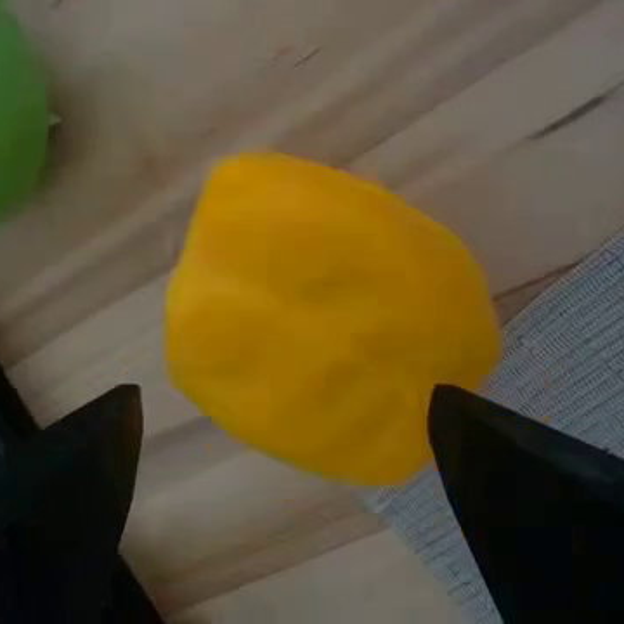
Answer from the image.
Q1. The yellow toy pepper: lateral and vertical shift needed to align the TCP? (Unit: centimetres) Reply in plain English.
A1. 1.0 centimetres right and 1.1 centimetres up.

Q2. how far forward along the gripper's pointing direction is the yellow toy pepper relative to the finger tips
(Unit: centimetres) Reply in plain English.
A2. 2.8 centimetres or so.

